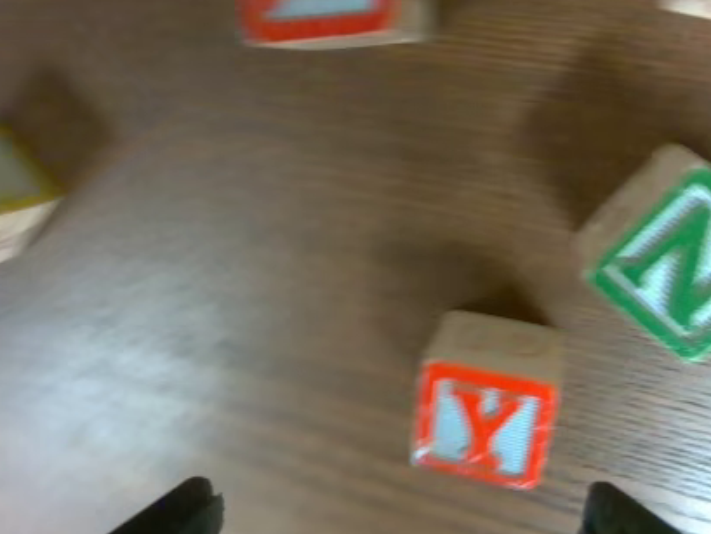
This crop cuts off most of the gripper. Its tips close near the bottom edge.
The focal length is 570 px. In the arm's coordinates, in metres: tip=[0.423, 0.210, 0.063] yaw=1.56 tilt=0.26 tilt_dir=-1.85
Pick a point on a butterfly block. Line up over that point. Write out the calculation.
Butterfly block: at (303, 20)
Spot straight below the gripper: (437, 397)
Offset right in the picture: about -0.029 m
Offset up in the picture: about 0.079 m
Picture right, in the arm's axes = (cos(yaw), sin(yaw)) = (cos(1.56), sin(1.56)) = (0.011, 1.000)
Picture up, in the arm's axes = (-sin(yaw), cos(yaw)) = (-1.000, 0.011)
Move = offset right * picture right + offset up * picture up = -0.029 * (0.011, 1.000) + 0.079 * (-1.000, 0.011) = (-0.079, -0.028) m
New position = tip + move = (0.423, 0.210) + (-0.079, -0.028) = (0.344, 0.182) m
Distance to move = sqrt((-0.079)^2 + (-0.028)^2) = 0.084 m
Lined up to begin with (within 0.02 m)? 0.084 >= 0.02, so no
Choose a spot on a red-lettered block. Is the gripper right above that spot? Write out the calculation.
Red-lettered block: at (489, 393)
Spot straight below the gripper: (437, 397)
Offset right in the picture: about 0.011 m
Offset up in the picture: about 0.002 m
Picture right, in the arm's axes = (cos(yaw), sin(yaw)) = (cos(1.56), sin(1.56)) = (0.011, 1.000)
Picture up, in the arm's axes = (-sin(yaw), cos(yaw)) = (-1.000, 0.011)
Move = offset right * picture right + offset up * picture up = 0.011 * (0.011, 1.000) + 0.002 * (-1.000, 0.011) = (-0.002, 0.011) m
New position = tip + move = (0.423, 0.210) + (-0.002, 0.011) = (0.421, 0.221) m
Distance to move = sqrt((-0.002)^2 + 0.011^2) = 0.011 m
Lined up (within 0.02 m)? 0.011 < 0.02, so yes
